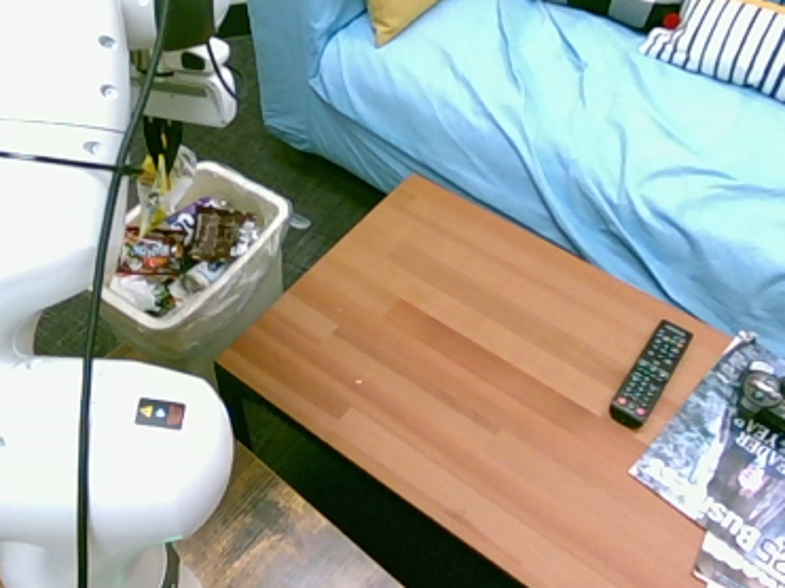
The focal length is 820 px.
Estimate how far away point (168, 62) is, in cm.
105.0
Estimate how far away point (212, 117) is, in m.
1.098
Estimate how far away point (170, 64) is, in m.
1.052
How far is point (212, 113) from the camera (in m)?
1.094
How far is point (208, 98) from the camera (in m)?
1.086
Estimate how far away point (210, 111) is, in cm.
109.4
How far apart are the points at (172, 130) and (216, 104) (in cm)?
8.8
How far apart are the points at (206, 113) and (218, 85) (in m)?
0.049
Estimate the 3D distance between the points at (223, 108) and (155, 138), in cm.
12.5
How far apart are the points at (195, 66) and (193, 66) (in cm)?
0.3
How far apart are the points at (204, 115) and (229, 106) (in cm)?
3.6
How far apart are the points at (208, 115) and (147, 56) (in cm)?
11.1
